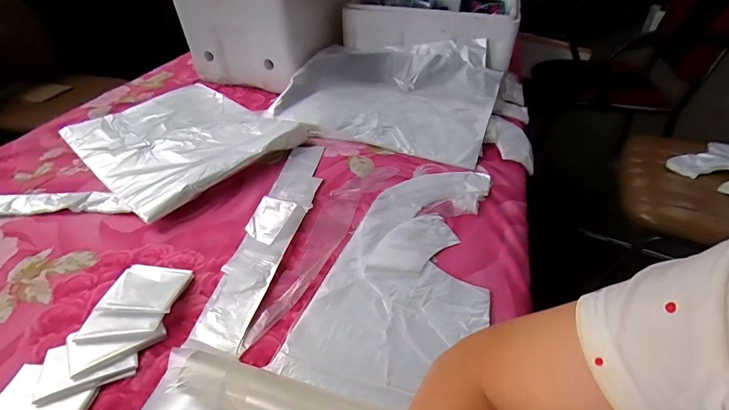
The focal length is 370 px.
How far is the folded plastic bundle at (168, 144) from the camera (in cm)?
69.5
